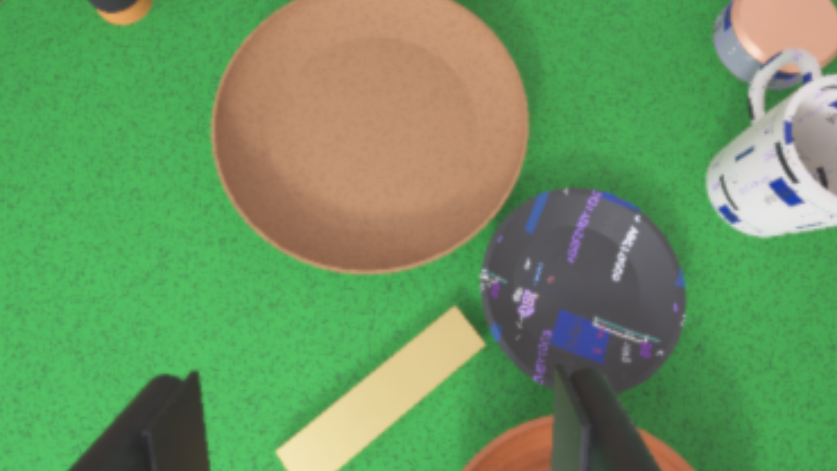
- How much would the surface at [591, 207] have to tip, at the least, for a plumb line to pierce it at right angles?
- 37 degrees
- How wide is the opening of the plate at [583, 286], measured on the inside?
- 13.1 centimeters
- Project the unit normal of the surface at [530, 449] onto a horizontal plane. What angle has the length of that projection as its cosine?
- 44 degrees
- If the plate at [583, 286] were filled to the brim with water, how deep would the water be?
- 1.5 centimeters
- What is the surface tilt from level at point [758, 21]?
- 0 degrees
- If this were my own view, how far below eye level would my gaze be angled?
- 79 degrees
